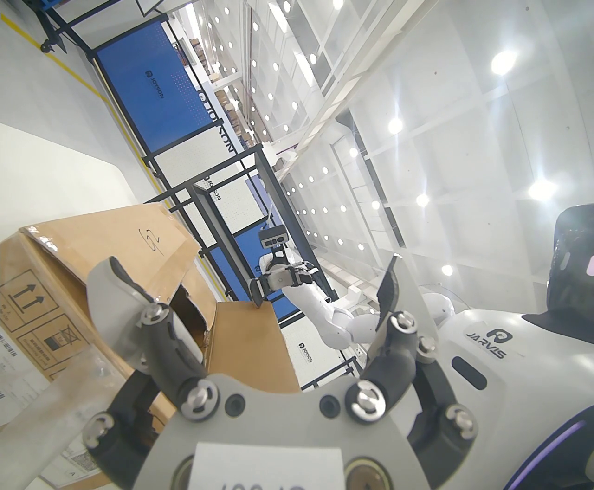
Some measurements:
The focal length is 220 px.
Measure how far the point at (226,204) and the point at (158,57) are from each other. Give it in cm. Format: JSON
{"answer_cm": 203.4}
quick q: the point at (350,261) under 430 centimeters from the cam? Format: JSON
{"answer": false}
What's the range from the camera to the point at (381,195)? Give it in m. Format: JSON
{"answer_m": 6.463}
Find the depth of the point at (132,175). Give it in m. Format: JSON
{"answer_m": 2.417}
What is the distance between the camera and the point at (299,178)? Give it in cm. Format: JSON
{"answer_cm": 700.1}
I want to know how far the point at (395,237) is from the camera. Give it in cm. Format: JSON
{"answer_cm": 666.3}
